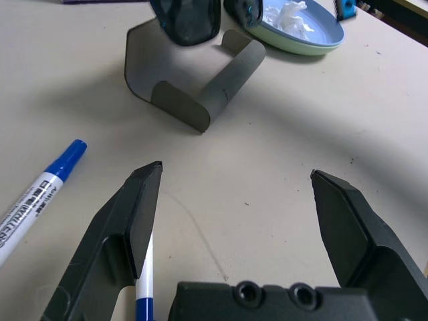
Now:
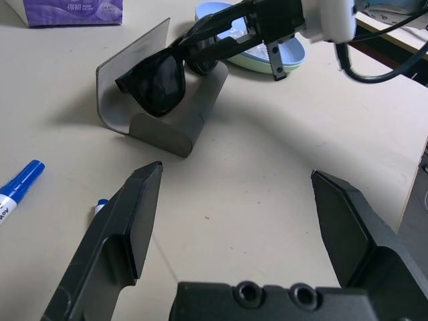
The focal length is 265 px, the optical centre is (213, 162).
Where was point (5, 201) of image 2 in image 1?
[53, 180]
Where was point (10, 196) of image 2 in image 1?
[57, 174]
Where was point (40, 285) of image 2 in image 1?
hidden
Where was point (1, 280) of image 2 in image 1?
[53, 256]
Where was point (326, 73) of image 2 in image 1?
[363, 55]
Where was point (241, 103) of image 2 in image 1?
[277, 86]
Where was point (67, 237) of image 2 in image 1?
hidden
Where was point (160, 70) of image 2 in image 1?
moved
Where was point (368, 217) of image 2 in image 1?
on the gripper
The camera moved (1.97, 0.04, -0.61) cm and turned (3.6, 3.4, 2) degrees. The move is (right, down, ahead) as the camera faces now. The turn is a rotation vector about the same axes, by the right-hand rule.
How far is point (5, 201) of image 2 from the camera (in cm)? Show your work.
Match in image 1: (53, 180)
Lens distortion: small
With the camera's turn undone = (53, 180) rotated by (-3.6, -3.4, -2) degrees = (31, 204)
Disparity in x = 31 - 5 = 26 px
Pixels from centre = 31 - 213 = -182 px
Depth = (focal length * move right - pixels from centre * move ahead) / disparity = (265 * 1.97 - (-182) * (-0.61)) / 26 = (522.05 - 111.02) / 26 = 411.03 / 26 = 15.8 cm
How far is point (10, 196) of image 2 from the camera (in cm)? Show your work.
Match in image 1: (57, 174)
Lens distortion: small
With the camera's turn undone = (57, 174) rotated by (-3.6, -3.4, -2) degrees = (35, 198)
Disparity in x = 35 - 10 = 25 px
Pixels from centre = 35 - 213 = -178 px
Depth = (focal length * move right - pixels from centre * move ahead) / disparity = (265 * 1.97 - (-178) * (-0.61)) / 25 = (522.05 - 108.58) / 25 = 413.47 / 25 = 16.5 cm
